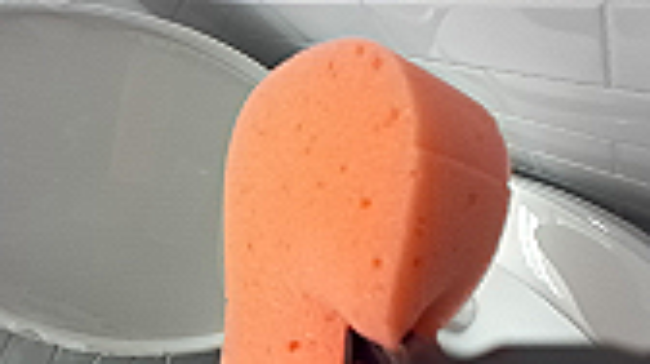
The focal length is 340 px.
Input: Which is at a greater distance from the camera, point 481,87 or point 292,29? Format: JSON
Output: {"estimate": "point 292,29"}
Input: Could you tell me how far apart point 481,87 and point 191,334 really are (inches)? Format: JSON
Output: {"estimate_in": 18.3}
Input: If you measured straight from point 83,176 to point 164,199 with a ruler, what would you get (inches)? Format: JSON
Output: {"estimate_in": 3.3}
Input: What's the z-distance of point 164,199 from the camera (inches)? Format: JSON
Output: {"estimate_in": 15.9}
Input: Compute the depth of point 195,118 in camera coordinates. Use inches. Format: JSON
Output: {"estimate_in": 15.4}
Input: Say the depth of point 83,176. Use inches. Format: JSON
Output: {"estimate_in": 14.1}
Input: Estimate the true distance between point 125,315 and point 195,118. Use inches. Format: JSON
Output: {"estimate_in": 9.8}
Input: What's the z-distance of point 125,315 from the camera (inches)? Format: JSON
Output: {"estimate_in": 15.7}
